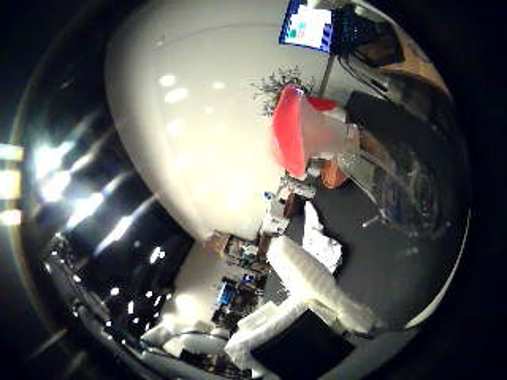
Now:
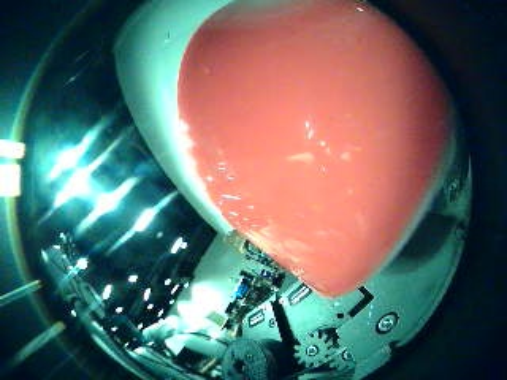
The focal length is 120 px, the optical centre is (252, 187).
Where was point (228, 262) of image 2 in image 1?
[209, 270]
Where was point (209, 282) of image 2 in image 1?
[190, 294]
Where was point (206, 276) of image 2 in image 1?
[187, 286]
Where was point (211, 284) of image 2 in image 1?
[192, 296]
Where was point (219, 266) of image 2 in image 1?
[199, 275]
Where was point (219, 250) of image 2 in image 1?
[198, 259]
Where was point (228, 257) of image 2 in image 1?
[208, 265]
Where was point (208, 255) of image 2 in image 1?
[187, 265]
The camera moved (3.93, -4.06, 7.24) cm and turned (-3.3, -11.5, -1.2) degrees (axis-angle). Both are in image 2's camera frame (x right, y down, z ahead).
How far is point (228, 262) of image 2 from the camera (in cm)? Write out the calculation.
In image 1: (209, 270)
Lens distortion: too large to triangulate
Depth ~ 454.6 cm
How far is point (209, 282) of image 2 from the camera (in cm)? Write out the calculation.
In image 1: (190, 294)
Lens distortion: too large to triangulate
Depth ~ 405.6 cm
